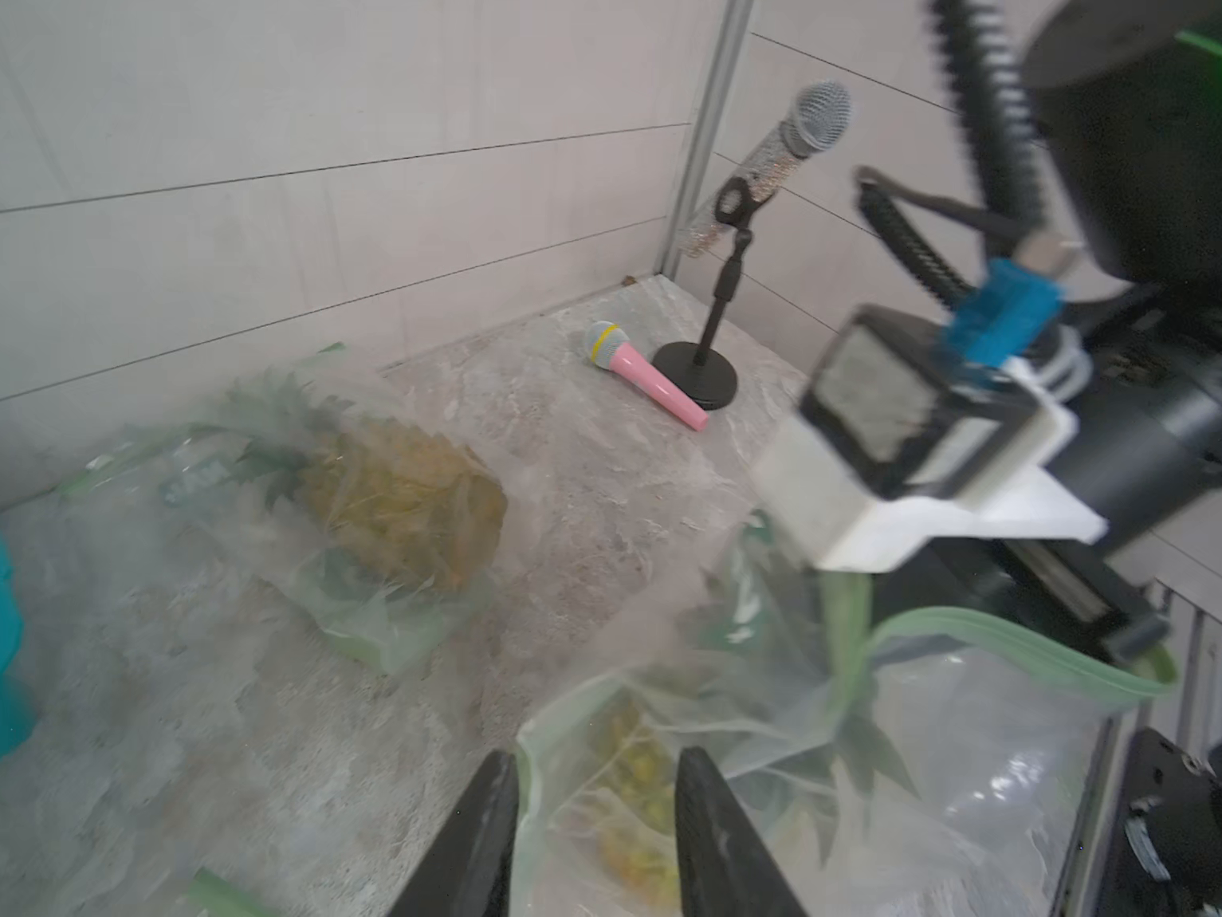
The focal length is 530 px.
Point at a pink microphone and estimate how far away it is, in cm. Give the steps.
Position in the image: (608, 347)
Edge pixels: (590, 329), (692, 428)
Span in pixels = sqrt((692 - 590)**2 + (428 - 329)**2) = 142 px
True span ~ 16.5 cm
Distance from the camera = focal length * true span / span in pixels = 530 * 16.5 / 142 = 61.6 cm
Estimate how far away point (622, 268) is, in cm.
81.2
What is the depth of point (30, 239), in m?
0.36
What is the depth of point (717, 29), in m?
0.66
